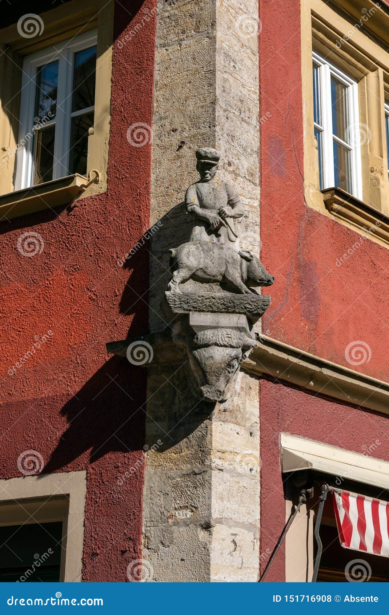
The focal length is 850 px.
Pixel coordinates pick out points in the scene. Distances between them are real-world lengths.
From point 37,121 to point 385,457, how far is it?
3.74m

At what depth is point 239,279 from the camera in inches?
195

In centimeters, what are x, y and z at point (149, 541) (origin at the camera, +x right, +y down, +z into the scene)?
(-25, 132, 480)

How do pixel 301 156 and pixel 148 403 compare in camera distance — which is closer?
pixel 148 403

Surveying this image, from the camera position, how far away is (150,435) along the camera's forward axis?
504cm

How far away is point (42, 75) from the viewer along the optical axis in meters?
6.92

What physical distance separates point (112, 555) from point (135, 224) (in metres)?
2.08

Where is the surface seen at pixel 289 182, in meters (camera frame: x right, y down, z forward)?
(0.67, -0.87, 5.98)

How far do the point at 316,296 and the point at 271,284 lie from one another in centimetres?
99

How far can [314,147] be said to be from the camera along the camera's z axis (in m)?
6.41

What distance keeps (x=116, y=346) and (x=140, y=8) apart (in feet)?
8.39

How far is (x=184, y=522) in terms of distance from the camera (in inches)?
185

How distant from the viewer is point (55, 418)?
5.51 meters

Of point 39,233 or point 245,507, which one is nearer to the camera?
point 245,507

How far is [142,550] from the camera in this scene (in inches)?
189

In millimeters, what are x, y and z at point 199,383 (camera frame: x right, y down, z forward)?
(29, 425, 4758)

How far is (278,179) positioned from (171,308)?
64.3 inches

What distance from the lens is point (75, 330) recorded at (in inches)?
223

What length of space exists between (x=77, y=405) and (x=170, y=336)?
0.90m

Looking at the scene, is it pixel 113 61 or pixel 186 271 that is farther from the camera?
pixel 113 61

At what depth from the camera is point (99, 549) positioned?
497 centimetres
